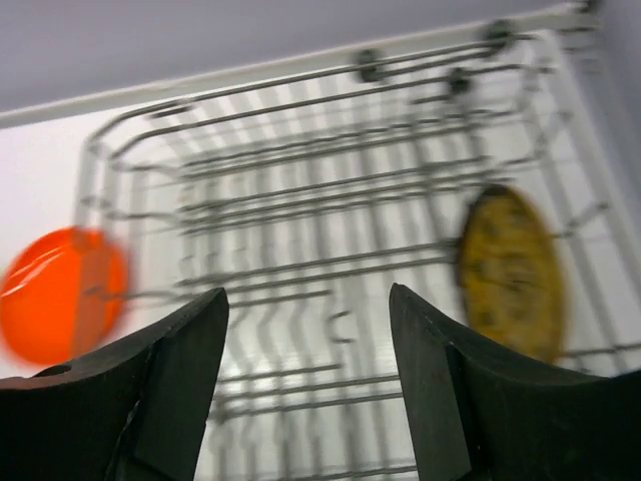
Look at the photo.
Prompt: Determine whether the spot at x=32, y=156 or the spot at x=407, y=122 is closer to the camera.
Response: spot at x=407, y=122

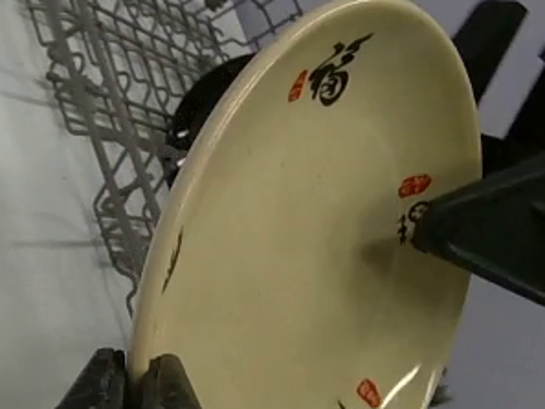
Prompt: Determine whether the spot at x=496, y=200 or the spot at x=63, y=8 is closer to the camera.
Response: spot at x=496, y=200

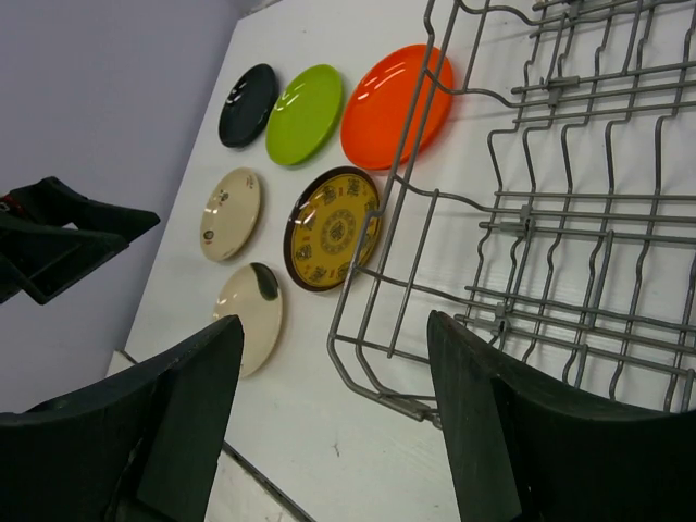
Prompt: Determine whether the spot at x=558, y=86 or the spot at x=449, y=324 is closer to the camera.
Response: spot at x=449, y=324

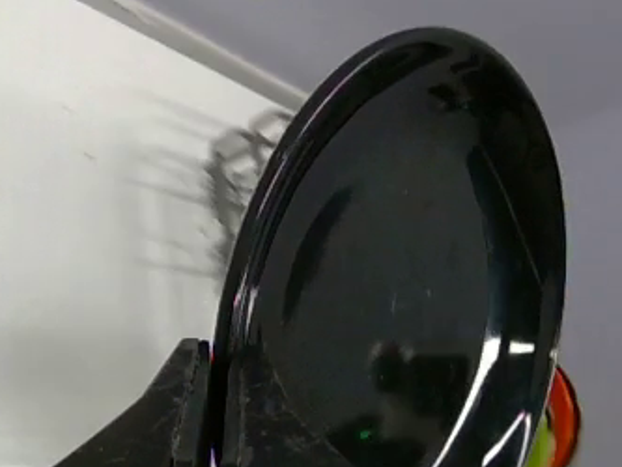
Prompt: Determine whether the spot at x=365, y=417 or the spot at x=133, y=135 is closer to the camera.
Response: spot at x=365, y=417

